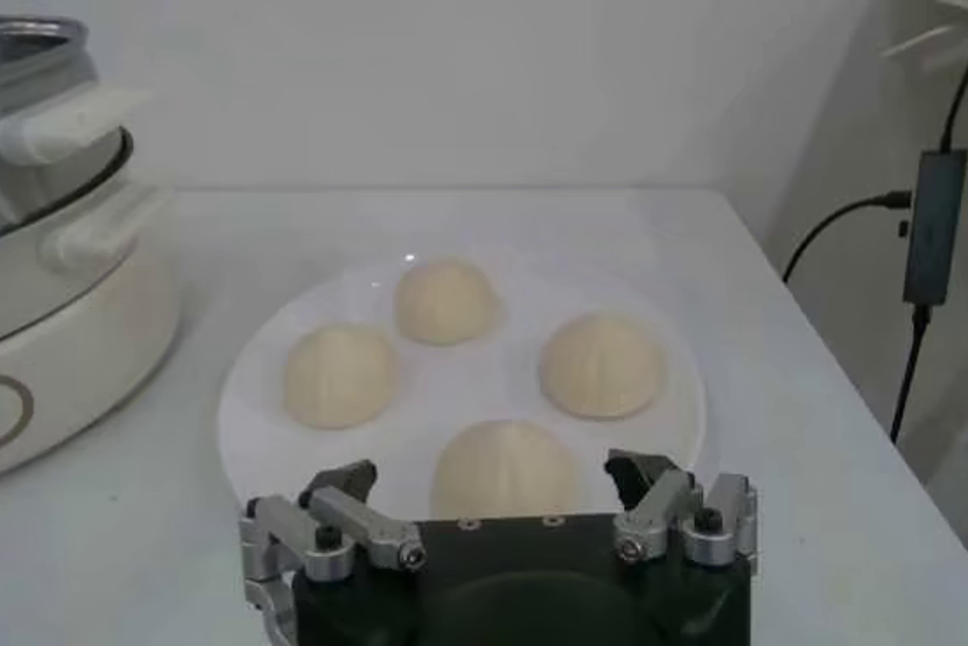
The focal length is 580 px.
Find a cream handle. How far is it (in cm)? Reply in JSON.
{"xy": [56, 127], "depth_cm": 30.1}
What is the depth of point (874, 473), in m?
0.345
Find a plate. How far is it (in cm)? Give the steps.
Location: (469, 381)
Endpoints: (223, 392), (698, 373)
Apparent size = sqrt((698 - 223)^2 + (392 - 373)^2) = 475 px
Actual size ≈ 32.1 cm
Distance from the camera = focal length * actual size / apparent size = 580 * 32.1 / 475 = 39.2 cm
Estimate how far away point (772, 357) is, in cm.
43.0
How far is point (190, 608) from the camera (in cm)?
29.0
